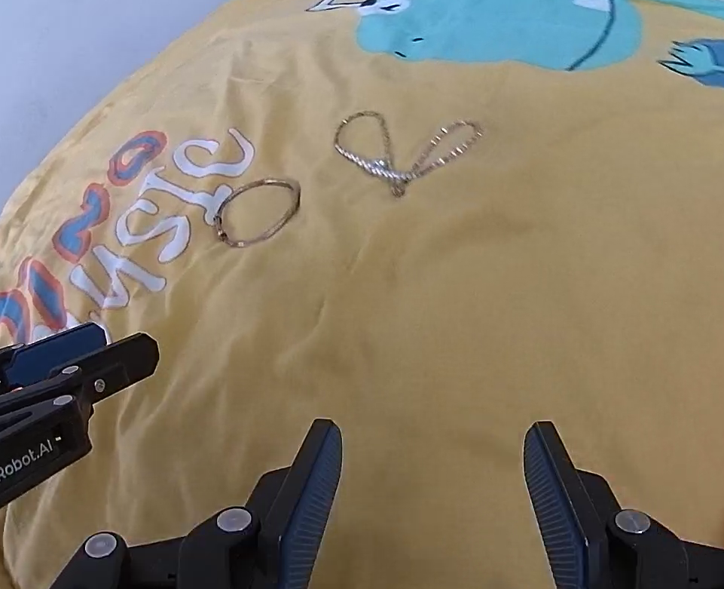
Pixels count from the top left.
The z-distance from the camera to the spot at pixel <182, 418> is 23.7 cm.
Between the spot at pixel <342, 547> and the spot at pixel <133, 516>, the one lying at greater depth is the spot at pixel <133, 516>.
The difference in camera distance, the spot at pixel <199, 387> minus the spot at pixel <591, 504>, is 17.7 cm.
